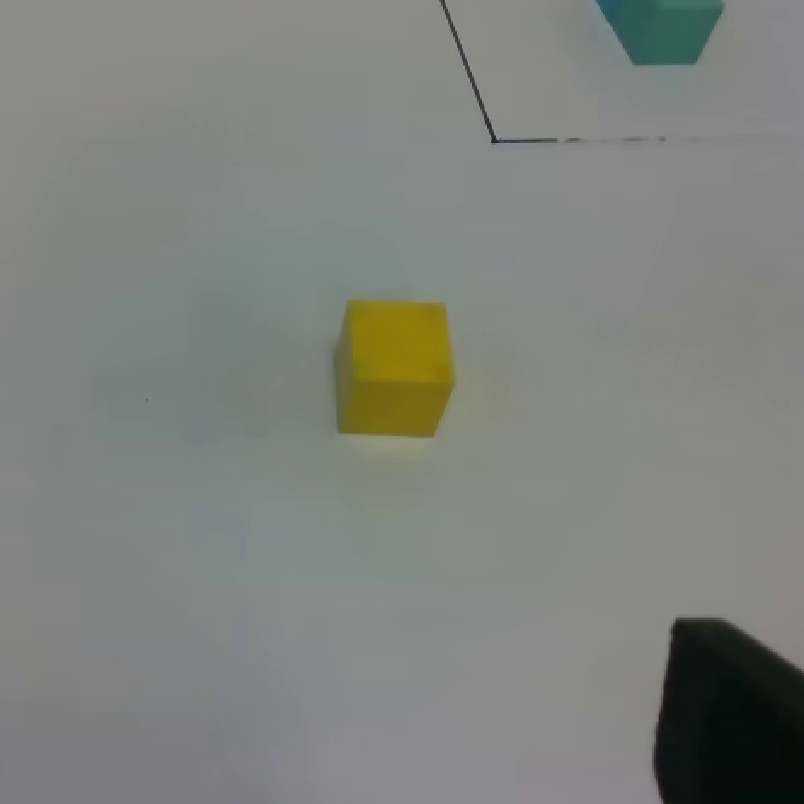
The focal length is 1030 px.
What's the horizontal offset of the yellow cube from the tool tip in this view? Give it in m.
0.031 meters right.

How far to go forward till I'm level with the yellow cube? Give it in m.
0.259 meters.

